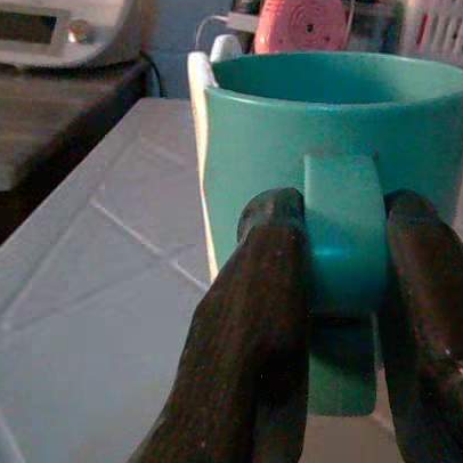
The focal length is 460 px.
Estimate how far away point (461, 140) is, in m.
0.122
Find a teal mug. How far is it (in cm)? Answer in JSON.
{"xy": [349, 129], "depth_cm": 9.6}
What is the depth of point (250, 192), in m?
0.111
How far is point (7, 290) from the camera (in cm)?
22.6
